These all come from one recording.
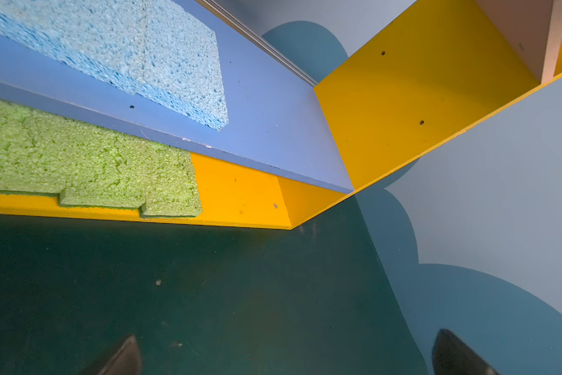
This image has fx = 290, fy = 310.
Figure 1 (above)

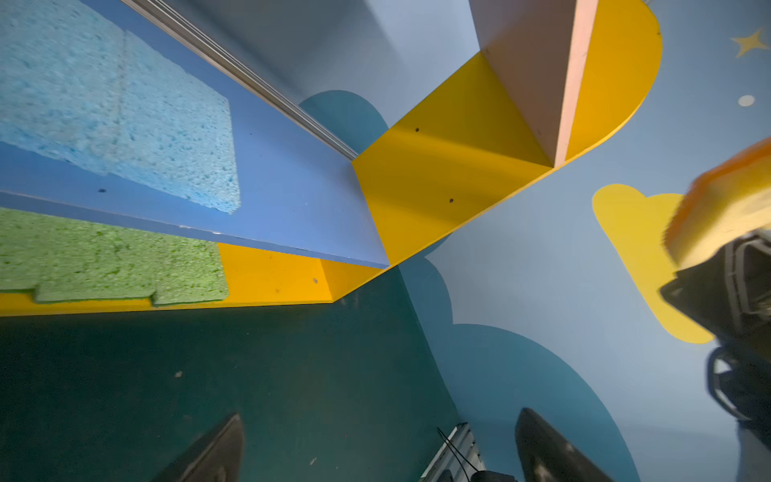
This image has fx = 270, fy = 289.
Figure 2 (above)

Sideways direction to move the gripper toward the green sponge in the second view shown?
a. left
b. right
a
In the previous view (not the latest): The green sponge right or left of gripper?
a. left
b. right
a
